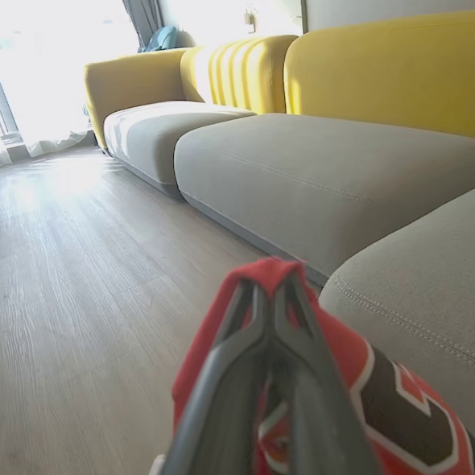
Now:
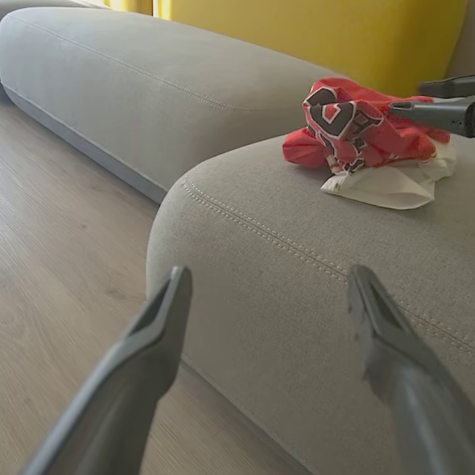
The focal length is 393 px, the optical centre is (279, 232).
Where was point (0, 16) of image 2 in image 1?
[175, 139]
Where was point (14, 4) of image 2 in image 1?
[184, 127]
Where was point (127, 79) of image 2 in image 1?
[277, 181]
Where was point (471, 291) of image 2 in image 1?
out of view
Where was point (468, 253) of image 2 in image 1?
out of view
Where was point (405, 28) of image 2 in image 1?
out of view
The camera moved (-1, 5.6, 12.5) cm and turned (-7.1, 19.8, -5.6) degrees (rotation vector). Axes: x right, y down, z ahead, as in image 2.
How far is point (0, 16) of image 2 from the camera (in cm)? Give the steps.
Same point in image 1: (175, 139)
Lens distortion: too large to triangulate
Estimated depth ≈ 133.8 cm
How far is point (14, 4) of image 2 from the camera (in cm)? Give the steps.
Same point in image 1: (184, 127)
Lens distortion: too large to triangulate
Estimated depth ≈ 136.4 cm
